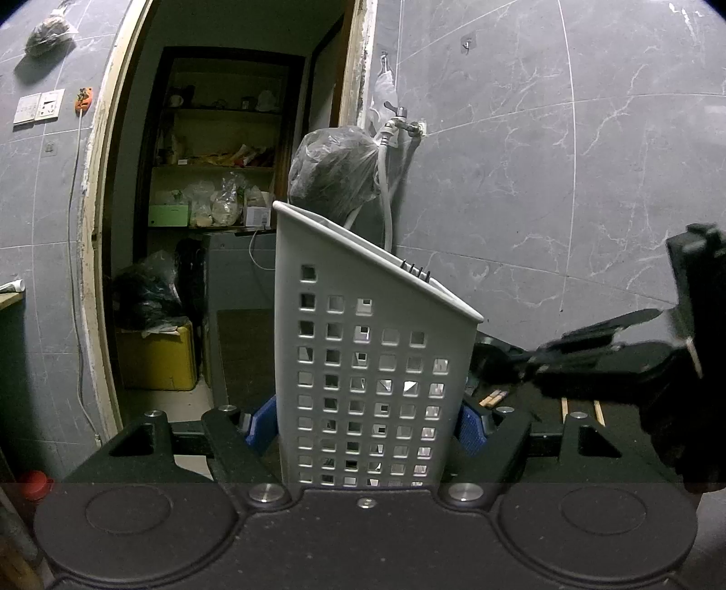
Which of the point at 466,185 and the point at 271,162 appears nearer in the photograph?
the point at 466,185

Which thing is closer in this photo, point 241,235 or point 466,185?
point 466,185

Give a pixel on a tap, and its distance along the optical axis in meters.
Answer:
[402, 120], 0.776 meters

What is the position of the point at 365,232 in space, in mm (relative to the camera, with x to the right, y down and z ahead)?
(-7, -214, 920)

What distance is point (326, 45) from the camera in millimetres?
1556

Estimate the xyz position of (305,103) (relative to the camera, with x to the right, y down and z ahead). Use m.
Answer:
(-0.381, -1.278, 1.818)

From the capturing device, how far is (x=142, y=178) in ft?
5.094

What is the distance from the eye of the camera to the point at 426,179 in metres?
0.816

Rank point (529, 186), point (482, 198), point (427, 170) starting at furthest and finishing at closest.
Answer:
point (427, 170) > point (482, 198) > point (529, 186)

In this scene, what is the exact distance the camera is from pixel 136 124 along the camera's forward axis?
1.430 meters

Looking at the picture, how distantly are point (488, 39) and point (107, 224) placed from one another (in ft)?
3.555

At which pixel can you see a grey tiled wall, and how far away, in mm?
[567,182], 462 mm

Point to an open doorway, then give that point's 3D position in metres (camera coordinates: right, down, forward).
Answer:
(218, 204), at (-0.903, -0.644, 1.884)

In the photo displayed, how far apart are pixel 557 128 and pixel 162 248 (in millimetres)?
2003

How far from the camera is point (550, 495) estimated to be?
0.053 metres

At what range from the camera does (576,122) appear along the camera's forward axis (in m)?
0.422

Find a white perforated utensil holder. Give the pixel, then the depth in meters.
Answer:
(368, 363), 0.112 meters

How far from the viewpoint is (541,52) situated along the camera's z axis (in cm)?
44.2

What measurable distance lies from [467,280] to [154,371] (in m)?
1.532

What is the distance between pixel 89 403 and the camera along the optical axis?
710mm

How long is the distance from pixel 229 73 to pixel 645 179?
7.506 feet
